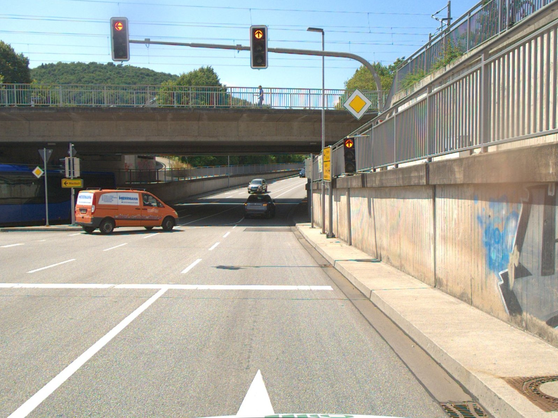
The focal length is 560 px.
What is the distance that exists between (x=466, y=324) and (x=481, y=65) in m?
3.23

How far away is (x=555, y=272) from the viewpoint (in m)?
5.49

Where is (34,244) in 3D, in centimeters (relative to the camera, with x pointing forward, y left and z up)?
(1963, 853, -119)

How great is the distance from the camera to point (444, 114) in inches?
352

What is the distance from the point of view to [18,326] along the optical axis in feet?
22.8

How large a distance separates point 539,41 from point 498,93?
113 cm

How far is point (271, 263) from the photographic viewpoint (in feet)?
46.4

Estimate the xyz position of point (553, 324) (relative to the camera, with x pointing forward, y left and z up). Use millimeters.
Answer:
(5563, -2712, -1090)

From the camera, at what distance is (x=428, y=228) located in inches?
380

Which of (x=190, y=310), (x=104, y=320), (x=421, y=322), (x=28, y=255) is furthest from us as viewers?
(x=28, y=255)

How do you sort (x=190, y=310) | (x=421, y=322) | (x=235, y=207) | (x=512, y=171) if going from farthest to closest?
(x=235, y=207) > (x=190, y=310) > (x=421, y=322) > (x=512, y=171)

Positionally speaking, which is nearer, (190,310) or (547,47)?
(547,47)

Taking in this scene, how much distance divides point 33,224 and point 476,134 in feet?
101

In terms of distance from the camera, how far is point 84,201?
24.6m

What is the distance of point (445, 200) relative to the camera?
877 cm

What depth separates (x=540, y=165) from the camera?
552cm

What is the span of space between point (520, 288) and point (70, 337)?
201 inches

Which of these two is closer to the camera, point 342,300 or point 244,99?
point 342,300

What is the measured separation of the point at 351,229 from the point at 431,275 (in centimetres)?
871

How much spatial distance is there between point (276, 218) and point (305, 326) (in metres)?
31.2

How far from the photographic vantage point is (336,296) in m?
9.23

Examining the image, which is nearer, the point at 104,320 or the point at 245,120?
the point at 104,320

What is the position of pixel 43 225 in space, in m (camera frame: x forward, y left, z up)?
(28.64, 11.97, -0.82)
